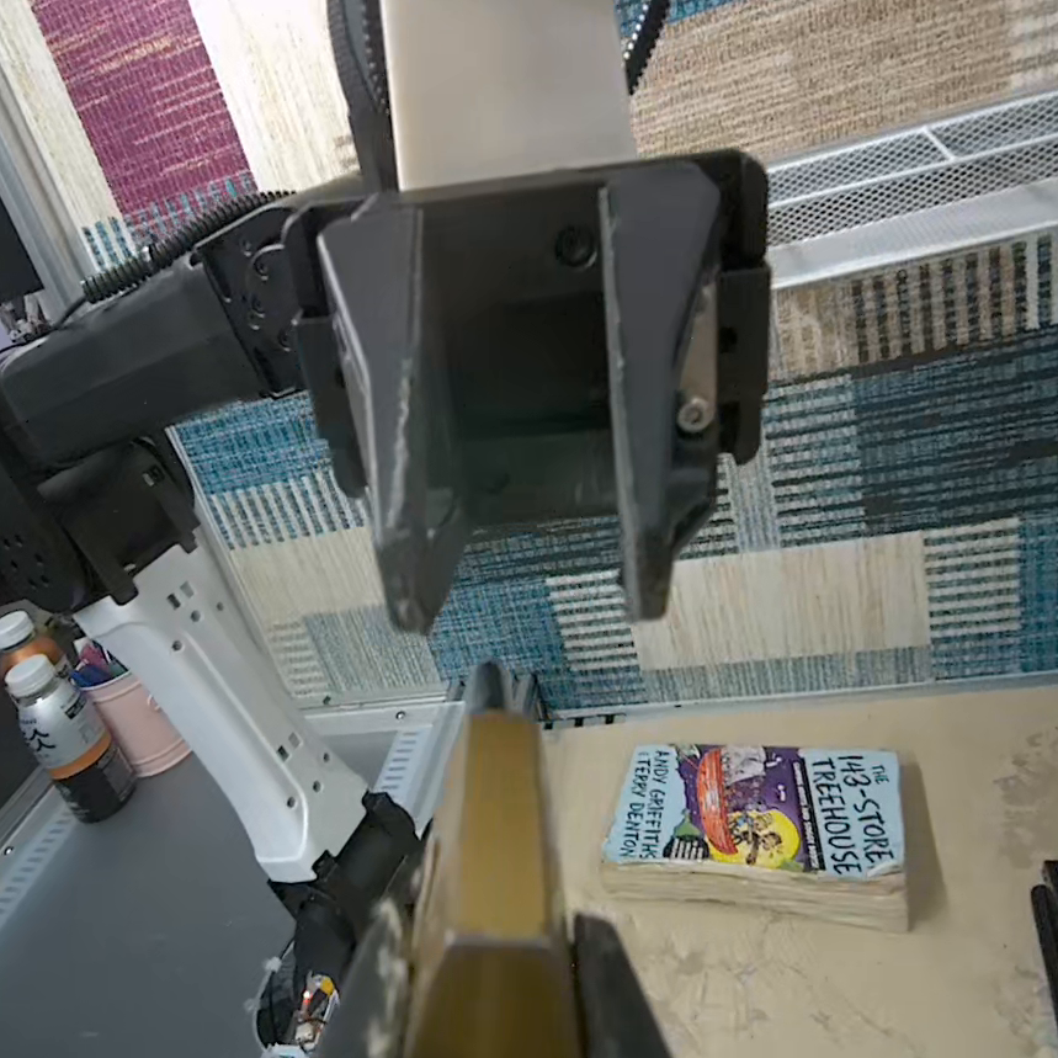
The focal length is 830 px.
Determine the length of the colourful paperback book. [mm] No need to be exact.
193

